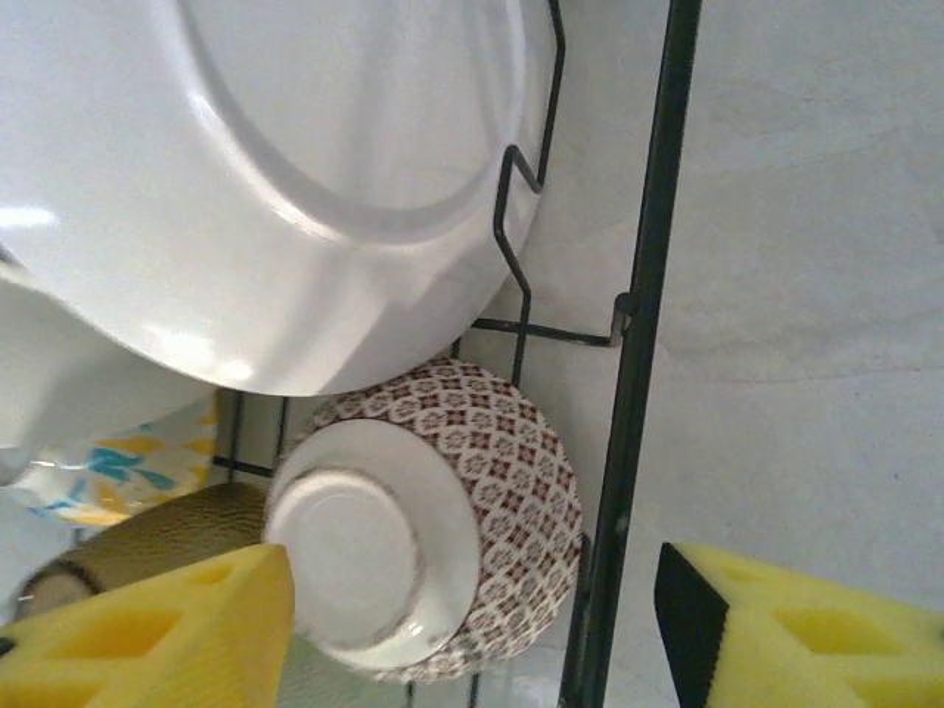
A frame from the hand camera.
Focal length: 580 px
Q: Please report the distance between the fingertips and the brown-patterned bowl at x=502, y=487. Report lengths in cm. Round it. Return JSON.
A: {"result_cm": 8}
